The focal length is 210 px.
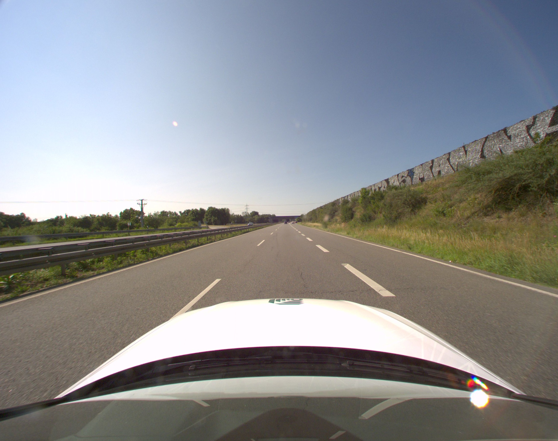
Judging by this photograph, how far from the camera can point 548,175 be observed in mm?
9475

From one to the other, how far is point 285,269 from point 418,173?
23.6m

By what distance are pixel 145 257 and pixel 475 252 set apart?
13.1 meters

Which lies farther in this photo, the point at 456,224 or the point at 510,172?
the point at 456,224

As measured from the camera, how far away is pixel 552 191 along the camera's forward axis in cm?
930

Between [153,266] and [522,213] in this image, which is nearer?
[153,266]

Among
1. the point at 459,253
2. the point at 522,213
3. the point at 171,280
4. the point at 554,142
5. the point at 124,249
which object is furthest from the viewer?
the point at 554,142

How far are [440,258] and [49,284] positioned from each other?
12.7 m

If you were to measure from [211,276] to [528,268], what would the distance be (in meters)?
8.24

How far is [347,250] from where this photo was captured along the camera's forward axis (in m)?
10.9

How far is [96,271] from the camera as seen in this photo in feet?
24.0

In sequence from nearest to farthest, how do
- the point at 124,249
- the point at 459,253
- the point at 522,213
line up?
the point at 459,253 < the point at 124,249 < the point at 522,213

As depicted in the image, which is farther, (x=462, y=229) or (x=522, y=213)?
(x=462, y=229)

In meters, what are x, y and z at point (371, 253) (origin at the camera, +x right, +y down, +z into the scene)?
(4.11, 1.55, 9.66)

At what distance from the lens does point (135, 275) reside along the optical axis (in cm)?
640

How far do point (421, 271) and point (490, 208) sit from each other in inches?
370

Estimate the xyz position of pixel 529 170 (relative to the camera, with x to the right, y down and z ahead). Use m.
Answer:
(11.29, -2.23, 9.56)

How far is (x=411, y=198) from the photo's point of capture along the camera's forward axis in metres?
18.7

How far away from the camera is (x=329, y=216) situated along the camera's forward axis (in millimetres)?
49827

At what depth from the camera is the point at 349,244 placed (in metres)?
13.7

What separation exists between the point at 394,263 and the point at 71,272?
36.2 feet

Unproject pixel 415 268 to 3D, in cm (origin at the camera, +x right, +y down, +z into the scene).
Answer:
(407, 150, 644)

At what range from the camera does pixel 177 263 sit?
808 centimetres
